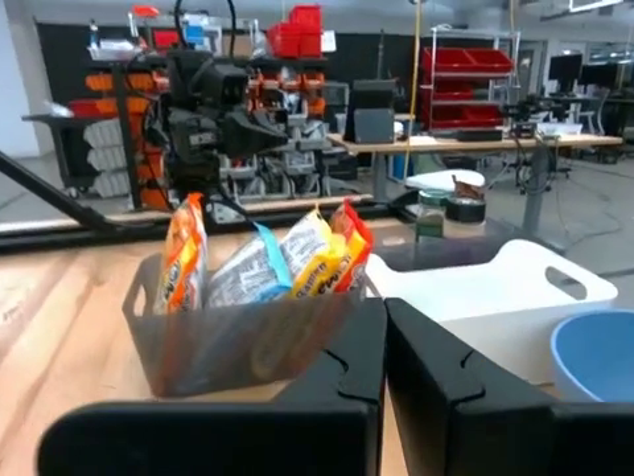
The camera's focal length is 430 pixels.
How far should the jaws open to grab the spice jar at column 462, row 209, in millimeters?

About 45 mm.

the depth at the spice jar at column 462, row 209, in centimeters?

About 51.3 cm from the camera.

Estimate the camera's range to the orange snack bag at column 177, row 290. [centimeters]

The depth is 34.0 cm.

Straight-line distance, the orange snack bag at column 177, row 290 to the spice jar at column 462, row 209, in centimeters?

roughly 33.6 cm

